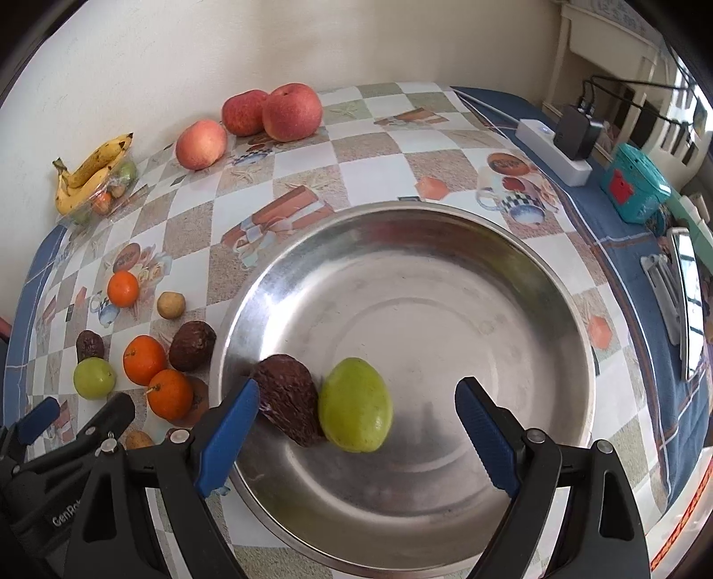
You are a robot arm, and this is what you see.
**Question:** Tell me the distance between pixel [362, 538] and pixel [142, 310]. I need it in cm.
**Answer:** 27 cm

**Question:** Give me the depth of pixel [426, 369]. I need it in cm.
**Answer:** 17 cm

**Question:** Can you tell how far pixel [571, 264] is from the camera? I need it in cm.
**Answer:** 19 cm

**Question:** Along the viewing direction, how far away is pixel [529, 403]? I need it in cm.
**Answer:** 15 cm

**Question:** What's the range from the camera to pixel [503, 350]? I need it in cm.
**Answer:** 17 cm

**Question:** Pixel [529, 403] to pixel [426, 369], how far? I need it in cm.
**Answer:** 8 cm

**Question:** closest to cam between pixel [362, 538] and pixel [379, 226]?
**Answer:** Pixel [362, 538]

**Question:** Camera-to-pixel [142, 310] range? I need it in cm.
**Answer:** 21 cm

